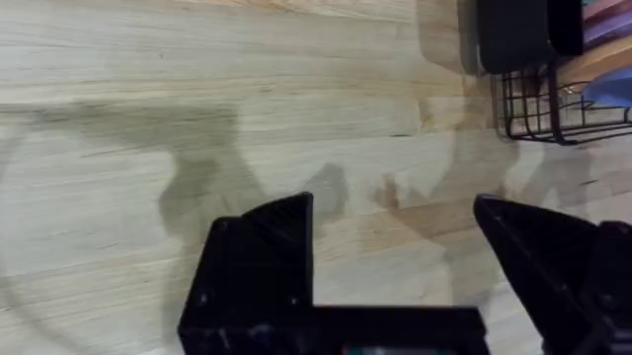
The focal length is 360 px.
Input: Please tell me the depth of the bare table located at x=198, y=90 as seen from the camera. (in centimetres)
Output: Approximately 34.7 cm.
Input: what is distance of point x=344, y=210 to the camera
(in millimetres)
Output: Approximately 418 mm.
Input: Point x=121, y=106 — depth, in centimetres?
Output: Approximately 32.0 cm.
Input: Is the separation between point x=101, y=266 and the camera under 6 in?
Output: No.
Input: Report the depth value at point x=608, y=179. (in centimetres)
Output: Approximately 64.3 cm.
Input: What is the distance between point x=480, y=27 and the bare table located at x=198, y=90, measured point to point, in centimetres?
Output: Approximately 34.6 cm.
